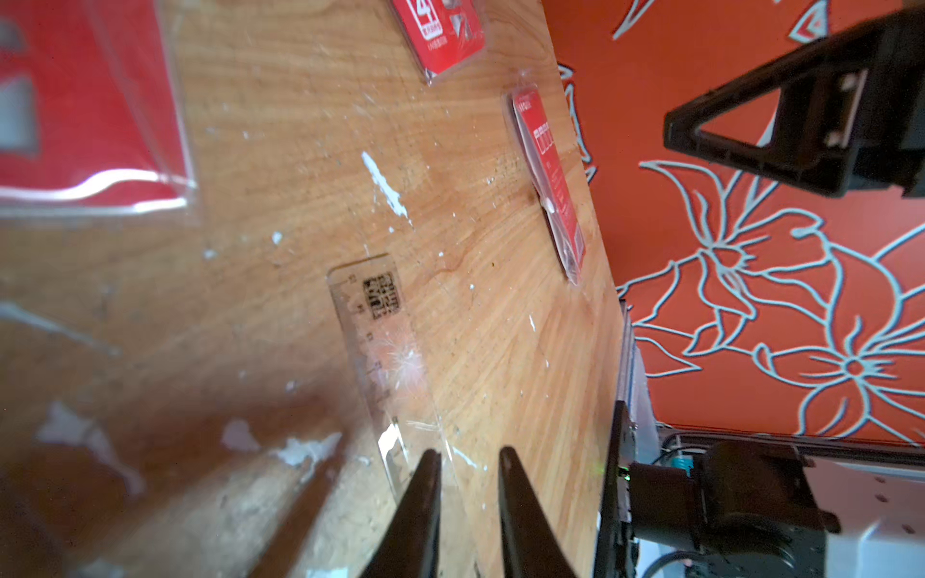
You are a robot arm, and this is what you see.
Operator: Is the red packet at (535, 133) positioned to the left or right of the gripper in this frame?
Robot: Right
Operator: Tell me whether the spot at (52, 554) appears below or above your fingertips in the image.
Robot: Below
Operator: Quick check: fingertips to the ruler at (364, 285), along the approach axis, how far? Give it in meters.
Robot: 0.040 meters
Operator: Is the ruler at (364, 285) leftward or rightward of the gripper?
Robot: Left
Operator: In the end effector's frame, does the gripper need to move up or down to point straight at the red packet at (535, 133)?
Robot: Up
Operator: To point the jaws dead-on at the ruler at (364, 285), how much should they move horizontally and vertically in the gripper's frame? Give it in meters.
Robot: Left by 0.037 meters, up by 0.034 meters
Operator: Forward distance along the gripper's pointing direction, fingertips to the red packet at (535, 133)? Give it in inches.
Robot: 8.8 inches
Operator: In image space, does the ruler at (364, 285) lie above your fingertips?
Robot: Yes
